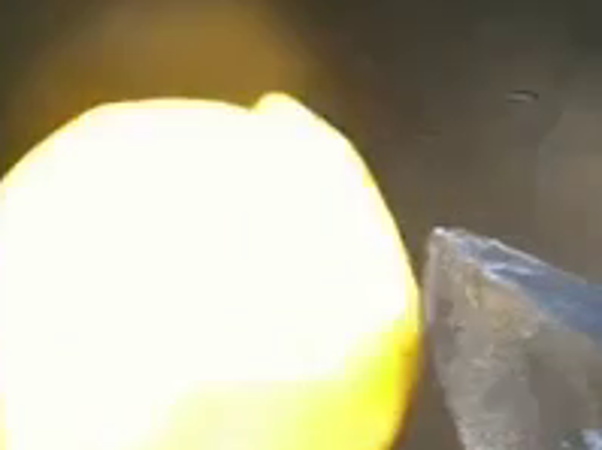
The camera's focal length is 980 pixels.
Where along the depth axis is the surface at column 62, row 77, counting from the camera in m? About 0.131m.
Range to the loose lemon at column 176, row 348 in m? About 0.103m.
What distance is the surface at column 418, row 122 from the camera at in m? About 0.141m.
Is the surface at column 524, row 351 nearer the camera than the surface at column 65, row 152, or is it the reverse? The surface at column 524, row 351.
